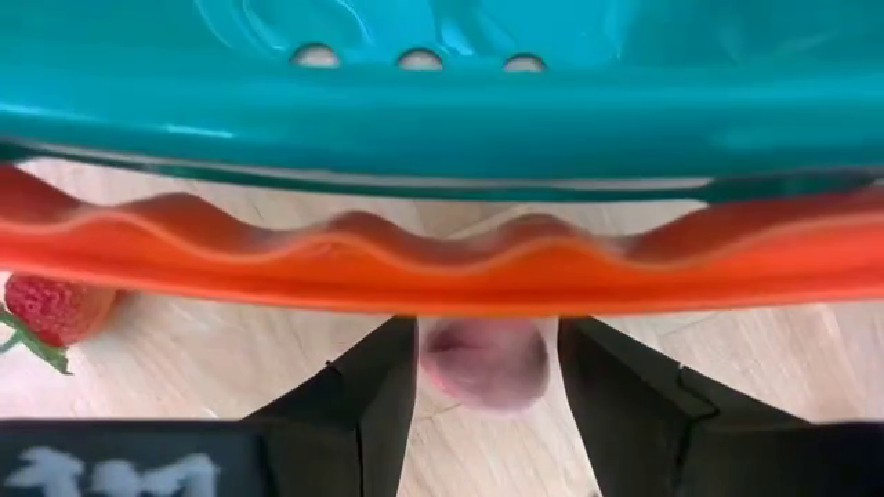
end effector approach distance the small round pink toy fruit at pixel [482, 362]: 1 cm
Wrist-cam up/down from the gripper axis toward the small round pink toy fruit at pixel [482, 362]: down
